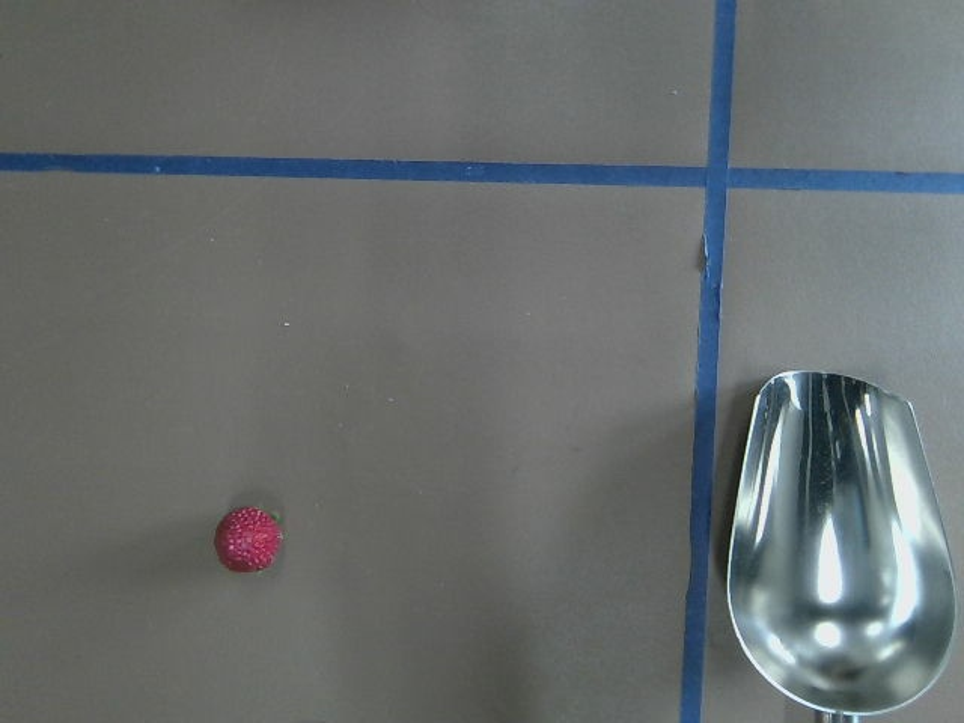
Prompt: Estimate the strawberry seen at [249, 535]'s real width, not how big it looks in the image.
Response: 3.0cm

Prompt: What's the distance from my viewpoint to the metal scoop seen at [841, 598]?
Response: 32.5cm

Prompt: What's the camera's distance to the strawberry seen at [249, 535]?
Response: 33.7cm

